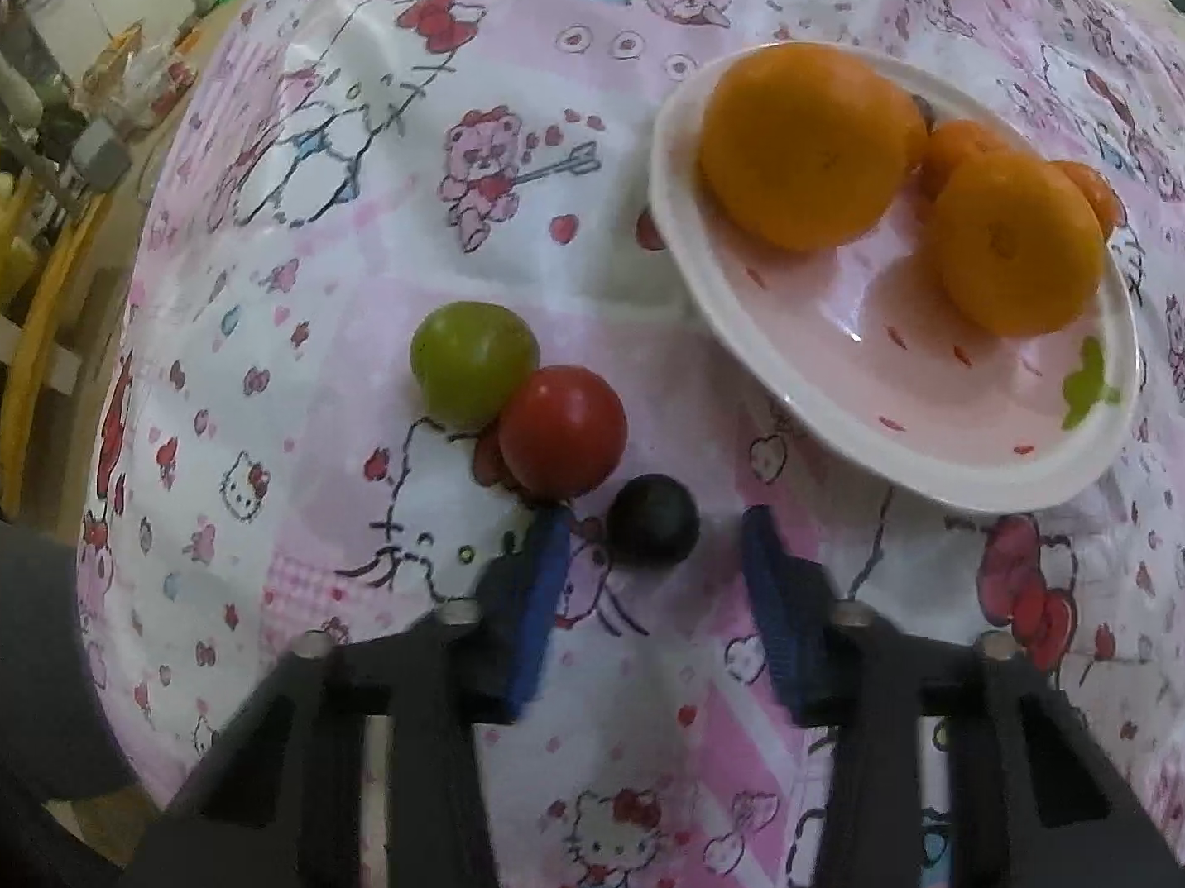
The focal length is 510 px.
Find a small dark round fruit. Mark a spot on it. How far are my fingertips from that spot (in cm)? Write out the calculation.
Where the fingertips would meet: pixel (652, 520), depth ≈ 13.1 cm
Small dark round fruit: pixel (651, 515), depth ≈ 11.6 cm
Ahead = object depth − fingertip depth = 11.6 − 13.1 = -1.5 cm
Right of the fingertips ≈ 0.0 cm
Down from the fingertips ≈ -0.5 cm
Distance = √(ahead² + right² + down²) = √((-1.5)² + 0.0² + (-0.5)²) = 1.6 cm
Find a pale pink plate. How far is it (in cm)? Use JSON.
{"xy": [969, 418], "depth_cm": 13.7}
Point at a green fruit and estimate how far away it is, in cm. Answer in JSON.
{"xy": [472, 351], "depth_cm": 11.2}
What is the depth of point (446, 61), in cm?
15.2
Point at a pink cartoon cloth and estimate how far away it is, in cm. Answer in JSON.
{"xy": [422, 120], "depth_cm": 14.5}
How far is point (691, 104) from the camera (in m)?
0.149
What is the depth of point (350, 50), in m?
0.152
